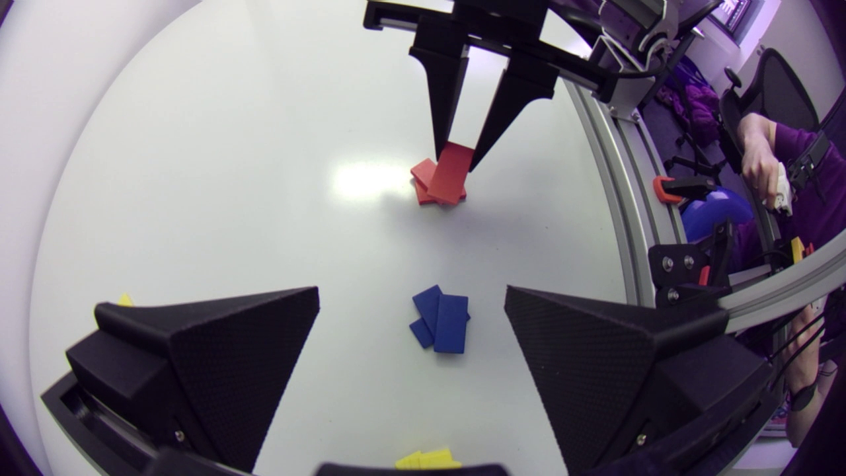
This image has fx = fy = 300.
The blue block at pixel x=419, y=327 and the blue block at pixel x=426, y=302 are 2.0 cm apart.
